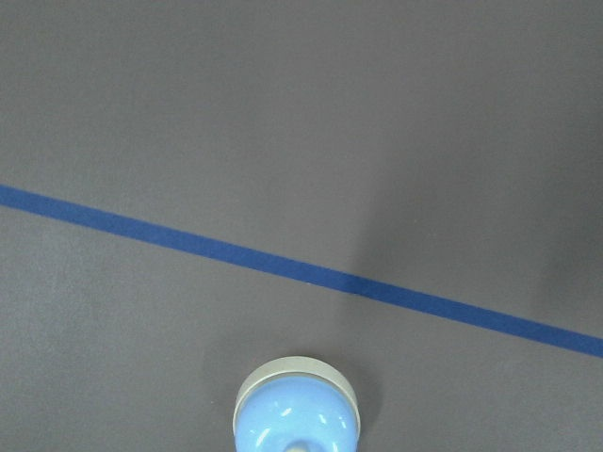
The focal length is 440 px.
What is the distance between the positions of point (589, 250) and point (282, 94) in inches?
7.15

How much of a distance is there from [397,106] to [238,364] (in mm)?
163

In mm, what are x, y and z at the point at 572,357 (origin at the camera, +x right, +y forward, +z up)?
(150, 241, -72)

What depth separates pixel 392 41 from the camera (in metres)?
0.213

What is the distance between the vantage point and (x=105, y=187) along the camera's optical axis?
0.227 m

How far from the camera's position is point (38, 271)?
0.775 ft

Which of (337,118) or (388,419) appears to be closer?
(337,118)

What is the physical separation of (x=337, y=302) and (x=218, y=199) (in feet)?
0.279

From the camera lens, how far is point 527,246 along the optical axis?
0.763ft

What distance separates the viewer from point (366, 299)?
0.779 ft

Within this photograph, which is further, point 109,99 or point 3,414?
point 3,414

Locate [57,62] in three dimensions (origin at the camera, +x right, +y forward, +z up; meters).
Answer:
(-0.121, 0.216, 0.082)

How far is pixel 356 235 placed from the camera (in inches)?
9.09

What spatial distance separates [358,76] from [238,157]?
7.2cm

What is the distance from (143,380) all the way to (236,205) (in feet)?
0.375

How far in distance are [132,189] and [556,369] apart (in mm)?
250

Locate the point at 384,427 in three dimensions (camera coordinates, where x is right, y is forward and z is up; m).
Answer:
(0.048, 0.250, -0.114)

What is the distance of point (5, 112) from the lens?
0.724 feet

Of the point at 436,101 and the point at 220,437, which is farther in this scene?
the point at 220,437

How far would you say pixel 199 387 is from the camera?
0.816 ft

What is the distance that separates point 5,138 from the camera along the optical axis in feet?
0.732
